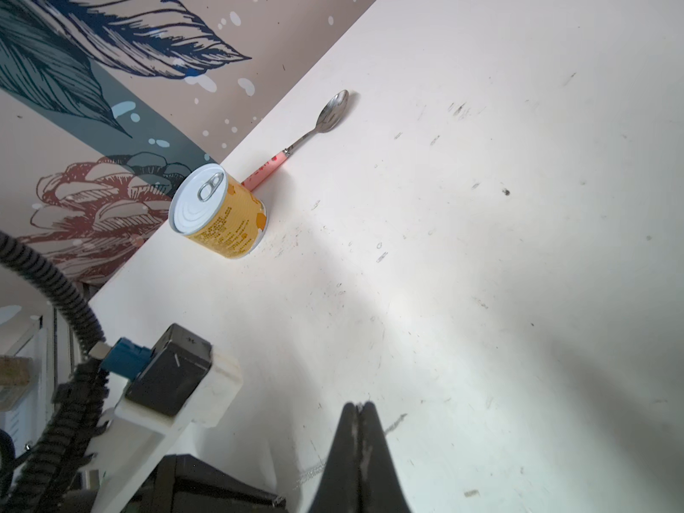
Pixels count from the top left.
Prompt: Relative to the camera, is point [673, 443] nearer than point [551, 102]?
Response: Yes.

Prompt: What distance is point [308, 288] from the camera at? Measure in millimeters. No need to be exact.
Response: 272 mm.

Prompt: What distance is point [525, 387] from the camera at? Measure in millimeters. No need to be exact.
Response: 172 mm.

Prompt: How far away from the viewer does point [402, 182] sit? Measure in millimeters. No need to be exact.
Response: 267 mm.

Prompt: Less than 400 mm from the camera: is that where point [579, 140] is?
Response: Yes.

